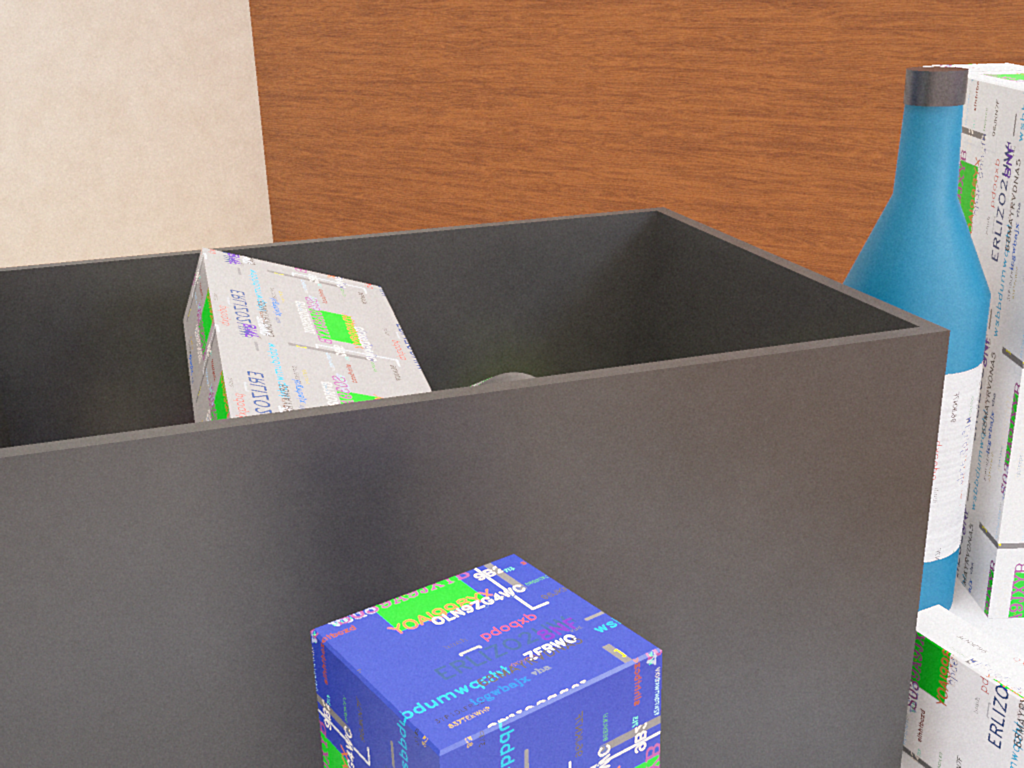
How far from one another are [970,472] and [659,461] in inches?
12.99

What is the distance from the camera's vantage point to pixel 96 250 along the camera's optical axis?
13.496 ft

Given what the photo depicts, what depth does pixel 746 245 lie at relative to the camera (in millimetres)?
567

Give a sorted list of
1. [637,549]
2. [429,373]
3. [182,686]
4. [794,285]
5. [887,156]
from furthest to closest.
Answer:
[887,156] → [429,373] → [794,285] → [637,549] → [182,686]

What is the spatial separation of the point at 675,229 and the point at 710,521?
0.251 m

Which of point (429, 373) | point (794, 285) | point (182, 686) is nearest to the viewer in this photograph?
point (182, 686)

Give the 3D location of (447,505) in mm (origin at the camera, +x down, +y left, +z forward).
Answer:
(42, 22, 389)

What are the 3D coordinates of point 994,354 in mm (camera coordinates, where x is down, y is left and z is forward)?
(-16, -266, 621)

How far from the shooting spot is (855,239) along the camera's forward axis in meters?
3.325

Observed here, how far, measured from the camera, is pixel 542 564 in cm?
40.8

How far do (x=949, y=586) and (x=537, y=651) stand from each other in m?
0.426

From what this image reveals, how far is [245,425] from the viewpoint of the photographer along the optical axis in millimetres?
357

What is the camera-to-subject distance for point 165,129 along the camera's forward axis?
4.263 metres

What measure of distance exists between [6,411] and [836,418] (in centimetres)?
41.3

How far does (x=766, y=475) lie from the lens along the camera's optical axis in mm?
425

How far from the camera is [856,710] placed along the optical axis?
480 millimetres

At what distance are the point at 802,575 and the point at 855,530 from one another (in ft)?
0.091

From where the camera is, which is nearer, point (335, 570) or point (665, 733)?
point (335, 570)

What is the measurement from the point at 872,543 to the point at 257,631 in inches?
9.55

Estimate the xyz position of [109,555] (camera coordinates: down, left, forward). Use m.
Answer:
(0.055, 0.128, 0.358)

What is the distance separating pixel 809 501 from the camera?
0.436 metres

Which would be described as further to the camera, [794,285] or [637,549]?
[794,285]

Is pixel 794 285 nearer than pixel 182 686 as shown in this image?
No
